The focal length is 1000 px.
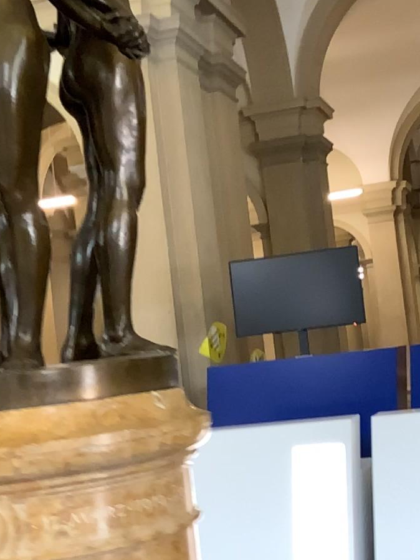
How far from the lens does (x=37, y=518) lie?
4.92 ft

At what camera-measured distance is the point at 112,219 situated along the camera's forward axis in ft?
5.72

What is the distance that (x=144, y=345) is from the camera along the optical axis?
1697 mm

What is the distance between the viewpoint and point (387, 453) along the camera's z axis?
470 cm

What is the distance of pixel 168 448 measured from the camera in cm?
159

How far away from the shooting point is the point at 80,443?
1.50 m

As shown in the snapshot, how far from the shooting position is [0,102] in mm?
1543

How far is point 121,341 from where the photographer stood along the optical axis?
67.5 inches
